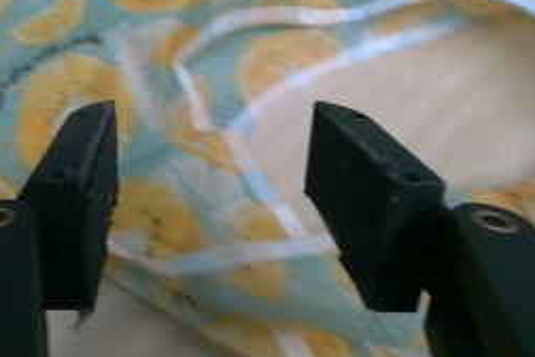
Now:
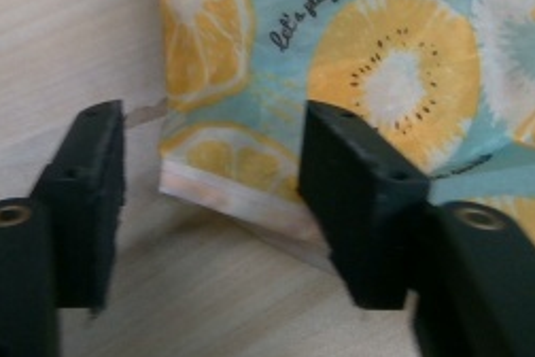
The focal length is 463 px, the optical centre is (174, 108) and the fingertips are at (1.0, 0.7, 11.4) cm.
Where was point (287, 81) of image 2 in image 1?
[2, 129]
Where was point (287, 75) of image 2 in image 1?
[2, 125]
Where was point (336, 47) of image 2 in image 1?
[34, 101]
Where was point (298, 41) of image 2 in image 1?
[7, 101]
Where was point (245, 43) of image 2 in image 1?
out of view
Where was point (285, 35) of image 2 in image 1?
out of view
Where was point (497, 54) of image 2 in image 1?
[143, 88]
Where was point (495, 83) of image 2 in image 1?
[147, 108]
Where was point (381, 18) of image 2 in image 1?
[61, 76]
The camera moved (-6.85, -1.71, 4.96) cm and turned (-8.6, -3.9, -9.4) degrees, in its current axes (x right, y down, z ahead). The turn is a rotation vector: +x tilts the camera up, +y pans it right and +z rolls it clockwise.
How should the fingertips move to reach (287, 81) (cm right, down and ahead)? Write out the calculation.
Match in image 1: (2, 129)
Lens distortion: small
Corrected for the turn = (2, 129) rotated by (8.6, 3.9, 9.4) degrees = (40, 34)
Parallax in x = 40 - 287 = -247 px
Pixels from centre = 40 - 174 = -134 px
Depth = (focal length * move right - pixels from centre * move ahead) / parallax = (463 * (-6.85) - (-134) * 4.96) / (-247) = (-3171.55 - (-664.64)) / (-247) = -2506.91 / (-247) = 10.1 cm
Right of the camera = (x - centre x) * depth / focal length = (287 - 174) * 10.1 / 463 = 2.5 cm
Down from the camera = (y - centre y) * depth / focal length = (81 - 108) * 10.1 / 463 = -0.6 cm
Offset = (right, down, depth) - fingertips = (2.5, -0.6, 10.1) - (1.0, 0.7, 11.4) = (1.5, -1.3, -1.3) cm
If I closed now, would that point be between the fingertips? maybe
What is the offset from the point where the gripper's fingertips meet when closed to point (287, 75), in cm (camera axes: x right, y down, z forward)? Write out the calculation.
Match in image 1: (2, 125)
Lens distortion: small
Corrected for the turn = (2, 125) rotated by (8.6, 3.9, 9.4) degrees = (41, 30)
Parallax in x = 41 - 287 = -246 px
Pixels from centre = 41 - 174 = -133 px
Depth = (focal length * move right - pixels from centre * move ahead) / parallax = (463 * (-6.85) - (-133) * 4.96) / (-246) = (-3171.55 - (-659.68)) / (-246) = -2511.87 / (-246) = 10.2 cm
Right of the camera = (x - centre x) * depth / focal length = (287 - 174) * 10.2 / 463 = 2.5 cm
Down from the camera = (y - centre y) * depth / focal length = (75 - 108) * 10.2 / 463 = -0.7 cm
Offset = (right, down, depth) - fingertips = (2.5, -0.7, 10.2) - (1.0, 0.7, 11.4) = (1.5, -1.4, -1.2) cm
If I closed now, would that point be between the fingertips? maybe
